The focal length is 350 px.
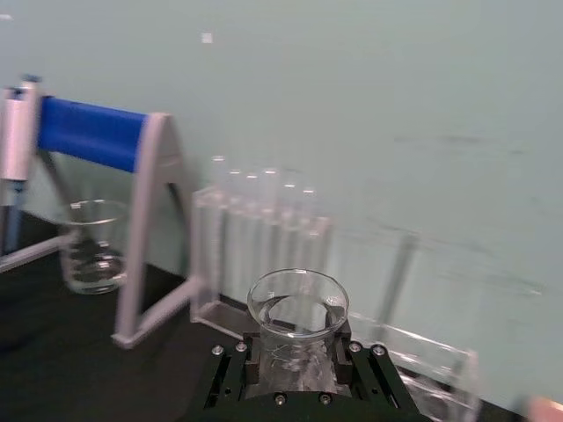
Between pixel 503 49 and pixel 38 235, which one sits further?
pixel 38 235

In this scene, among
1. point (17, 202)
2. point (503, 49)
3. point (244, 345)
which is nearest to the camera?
point (244, 345)

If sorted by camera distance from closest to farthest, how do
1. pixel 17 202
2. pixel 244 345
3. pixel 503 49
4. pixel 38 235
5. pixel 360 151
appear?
pixel 244 345
pixel 503 49
pixel 360 151
pixel 17 202
pixel 38 235

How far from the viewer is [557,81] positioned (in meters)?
0.28

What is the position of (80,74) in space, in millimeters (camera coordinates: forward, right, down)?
(535, -310, -214)

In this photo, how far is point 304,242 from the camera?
43.5cm

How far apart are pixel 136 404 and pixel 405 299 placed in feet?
1.02

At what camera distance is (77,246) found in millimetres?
468

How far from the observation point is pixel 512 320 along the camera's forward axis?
35.5 cm

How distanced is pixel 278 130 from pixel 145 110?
216 millimetres

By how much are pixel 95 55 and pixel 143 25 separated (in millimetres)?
110

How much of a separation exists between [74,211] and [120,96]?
183 mm

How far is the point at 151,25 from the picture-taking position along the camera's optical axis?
0.45m

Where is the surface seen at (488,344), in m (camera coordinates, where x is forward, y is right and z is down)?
(0.373, 0.227, 0.145)

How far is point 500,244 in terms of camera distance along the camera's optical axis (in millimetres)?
338

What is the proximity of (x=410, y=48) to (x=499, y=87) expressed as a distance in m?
0.09

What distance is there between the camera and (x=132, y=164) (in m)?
0.39

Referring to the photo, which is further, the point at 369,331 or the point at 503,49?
the point at 369,331

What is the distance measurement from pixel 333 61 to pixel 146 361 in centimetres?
39.4

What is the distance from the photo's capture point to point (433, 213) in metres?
0.36

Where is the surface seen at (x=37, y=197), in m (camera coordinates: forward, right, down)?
(0.686, -0.484, -0.028)

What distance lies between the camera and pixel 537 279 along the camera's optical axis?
332 millimetres

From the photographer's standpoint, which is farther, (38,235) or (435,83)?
(38,235)
